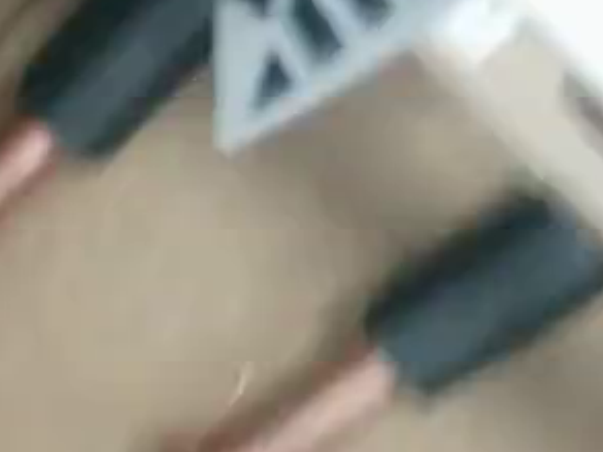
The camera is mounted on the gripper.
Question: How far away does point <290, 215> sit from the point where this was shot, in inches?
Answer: 8.2 inches

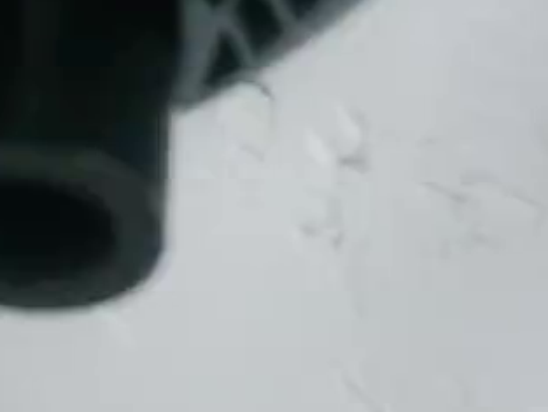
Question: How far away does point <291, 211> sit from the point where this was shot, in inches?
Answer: 10.4 inches

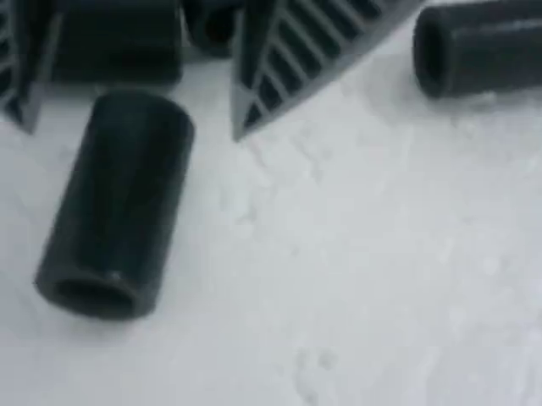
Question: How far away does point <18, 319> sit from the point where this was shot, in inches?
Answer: 7.1 inches

